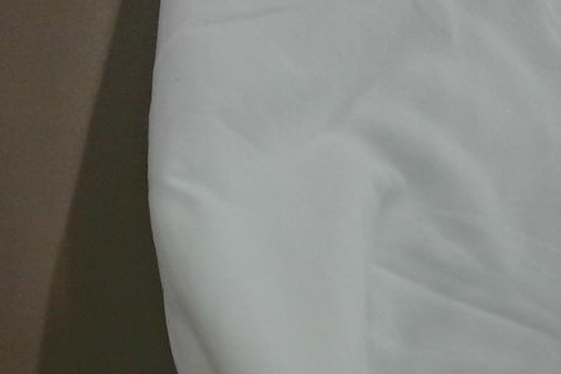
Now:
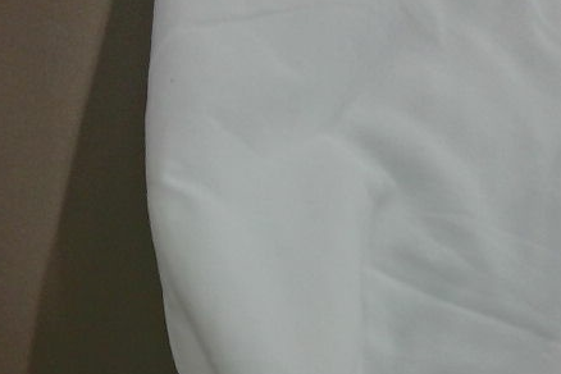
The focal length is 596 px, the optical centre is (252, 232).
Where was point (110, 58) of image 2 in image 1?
[119, 54]
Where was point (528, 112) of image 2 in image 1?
[539, 109]
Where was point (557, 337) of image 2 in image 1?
out of view
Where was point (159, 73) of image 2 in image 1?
[169, 70]
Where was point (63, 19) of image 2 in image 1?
[71, 15]
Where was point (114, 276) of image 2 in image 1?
[123, 275]
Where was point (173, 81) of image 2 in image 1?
[183, 77]
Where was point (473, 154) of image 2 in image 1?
[484, 152]
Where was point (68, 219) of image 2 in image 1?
[77, 218]
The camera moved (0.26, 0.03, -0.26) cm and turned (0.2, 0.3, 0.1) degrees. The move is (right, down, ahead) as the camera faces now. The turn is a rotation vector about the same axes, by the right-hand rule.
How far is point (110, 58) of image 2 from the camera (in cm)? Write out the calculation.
Match in image 1: (119, 54)
Lens distortion: small
With the camera's turn undone = (119, 54) rotated by (-0.2, -0.3, -0.1) degrees = (116, 56)
Parallax in x = 116 − 110 = 6 px, too small to triangulate
Depth ≈ 20.0 cm
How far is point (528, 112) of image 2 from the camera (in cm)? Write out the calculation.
Match in image 1: (539, 109)
Lens distortion: small
With the camera's turn undone = (539, 109) rotated by (-0.2, -0.3, -0.1) degrees = (535, 111)
Parallax in x = 535 − 528 = 7 px, too small to triangulate
Depth ≈ 29.1 cm
